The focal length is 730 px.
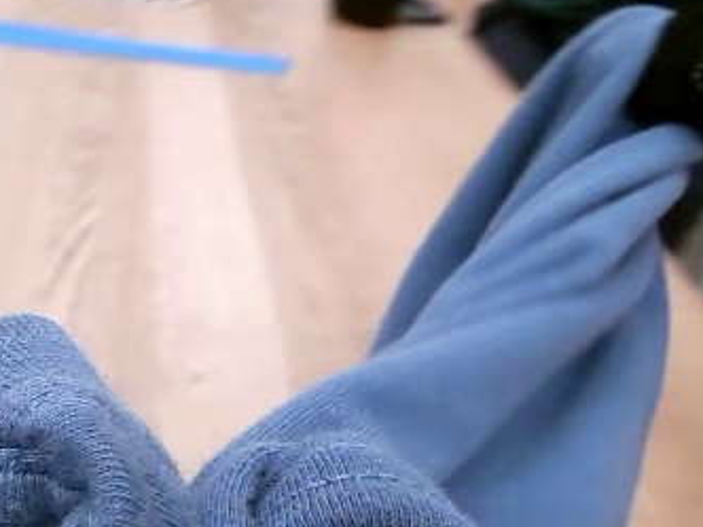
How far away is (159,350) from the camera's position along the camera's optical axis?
1.319 ft

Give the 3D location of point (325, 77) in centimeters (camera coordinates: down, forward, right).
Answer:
(-19.2, 76.4, -2.9)

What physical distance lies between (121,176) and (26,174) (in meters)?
0.068

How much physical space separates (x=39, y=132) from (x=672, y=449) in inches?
19.17

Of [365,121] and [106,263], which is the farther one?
[365,121]

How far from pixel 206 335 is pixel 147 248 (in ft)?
0.290

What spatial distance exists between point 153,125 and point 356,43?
33.5 cm

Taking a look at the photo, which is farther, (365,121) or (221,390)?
(365,121)

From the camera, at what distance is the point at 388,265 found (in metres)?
0.521

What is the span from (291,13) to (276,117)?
28.5 centimetres

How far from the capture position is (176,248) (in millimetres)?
480

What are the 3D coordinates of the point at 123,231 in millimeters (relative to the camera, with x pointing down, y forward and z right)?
(-22, 480, -154)

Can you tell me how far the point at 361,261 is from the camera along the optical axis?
0.516m

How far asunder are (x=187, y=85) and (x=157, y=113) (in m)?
0.066

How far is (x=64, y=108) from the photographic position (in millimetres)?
591

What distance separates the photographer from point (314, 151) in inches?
24.84

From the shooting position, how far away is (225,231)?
508 mm

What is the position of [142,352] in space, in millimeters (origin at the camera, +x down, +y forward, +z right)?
(50, 397, -117)

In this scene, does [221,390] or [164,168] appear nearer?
[221,390]

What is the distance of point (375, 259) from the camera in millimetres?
523

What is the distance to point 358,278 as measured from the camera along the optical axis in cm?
50.0
